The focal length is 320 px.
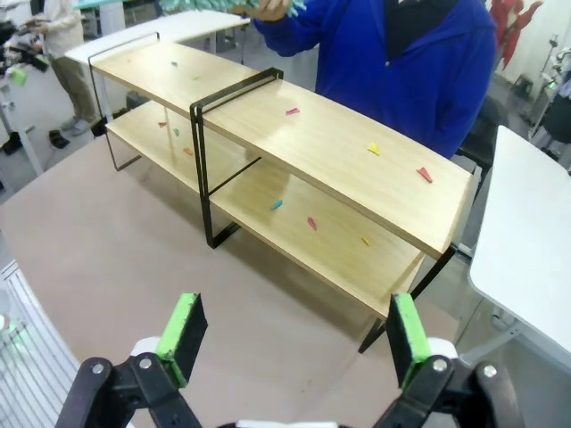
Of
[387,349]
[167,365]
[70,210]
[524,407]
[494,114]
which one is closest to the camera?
[167,365]

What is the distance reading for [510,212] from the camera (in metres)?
0.941

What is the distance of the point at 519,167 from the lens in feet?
3.789

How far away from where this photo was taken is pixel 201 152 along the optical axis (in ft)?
1.690

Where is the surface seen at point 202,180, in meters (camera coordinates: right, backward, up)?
(-0.149, -0.563, 0.071)

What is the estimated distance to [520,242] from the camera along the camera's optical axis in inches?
33.53

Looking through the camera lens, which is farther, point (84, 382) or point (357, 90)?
point (357, 90)

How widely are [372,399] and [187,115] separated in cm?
60.3

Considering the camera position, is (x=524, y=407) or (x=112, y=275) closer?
(x=112, y=275)

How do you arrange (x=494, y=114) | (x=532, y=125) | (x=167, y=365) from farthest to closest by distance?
(x=532, y=125), (x=494, y=114), (x=167, y=365)

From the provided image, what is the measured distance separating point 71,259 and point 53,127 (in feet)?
8.108

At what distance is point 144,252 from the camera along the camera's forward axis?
2.277 feet

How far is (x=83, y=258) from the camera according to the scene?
2.164 feet

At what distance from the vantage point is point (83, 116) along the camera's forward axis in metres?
2.016

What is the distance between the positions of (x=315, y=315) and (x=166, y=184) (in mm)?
526

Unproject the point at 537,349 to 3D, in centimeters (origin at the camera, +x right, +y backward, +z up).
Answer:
(143.8, -133.5, -73.8)

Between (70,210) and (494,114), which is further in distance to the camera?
(494,114)

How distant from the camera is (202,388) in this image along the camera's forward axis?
520 mm

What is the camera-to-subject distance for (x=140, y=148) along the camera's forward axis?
68.9 centimetres

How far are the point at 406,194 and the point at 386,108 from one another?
1.185 feet

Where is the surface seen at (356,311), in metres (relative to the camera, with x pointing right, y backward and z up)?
(0.149, -0.655, -0.194)

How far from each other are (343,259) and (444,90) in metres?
0.416

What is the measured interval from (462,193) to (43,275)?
0.879 m
